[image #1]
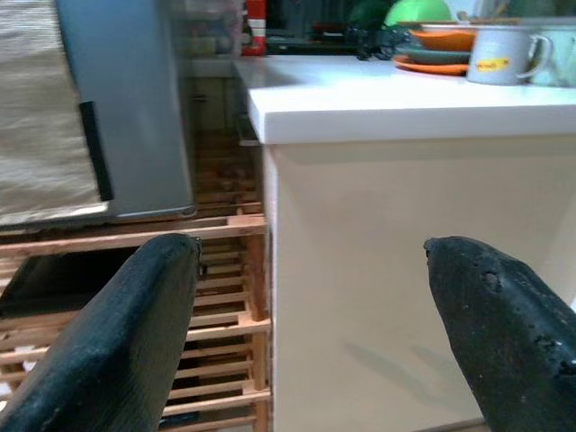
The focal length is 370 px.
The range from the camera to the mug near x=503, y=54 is 55.8 cm.
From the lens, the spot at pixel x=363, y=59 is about 87.7 cm away.
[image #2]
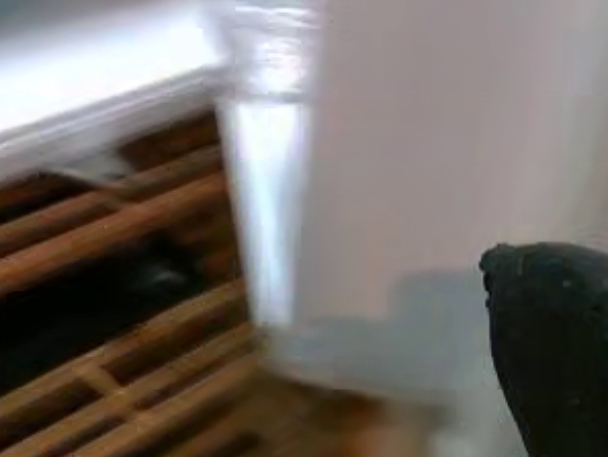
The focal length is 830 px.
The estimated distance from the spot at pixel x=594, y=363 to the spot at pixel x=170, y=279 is 58.3 cm.
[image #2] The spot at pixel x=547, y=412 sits 9.4 cm from the camera.
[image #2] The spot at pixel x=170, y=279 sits 65.0 cm from the camera.
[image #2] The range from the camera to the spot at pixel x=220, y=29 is 58.2 cm.
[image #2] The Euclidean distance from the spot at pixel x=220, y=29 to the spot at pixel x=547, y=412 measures 52.2 cm.
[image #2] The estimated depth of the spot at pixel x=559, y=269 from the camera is 9.2 cm.
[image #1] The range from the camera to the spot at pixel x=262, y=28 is 92.3 cm.
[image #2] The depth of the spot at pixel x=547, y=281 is 9.3 cm.
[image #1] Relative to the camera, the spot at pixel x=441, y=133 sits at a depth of 41.6 cm.
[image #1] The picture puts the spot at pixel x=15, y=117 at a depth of 37.9 cm.
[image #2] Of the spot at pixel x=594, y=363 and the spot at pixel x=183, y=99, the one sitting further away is the spot at pixel x=183, y=99.
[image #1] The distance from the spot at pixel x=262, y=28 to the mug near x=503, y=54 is 58.4 cm.
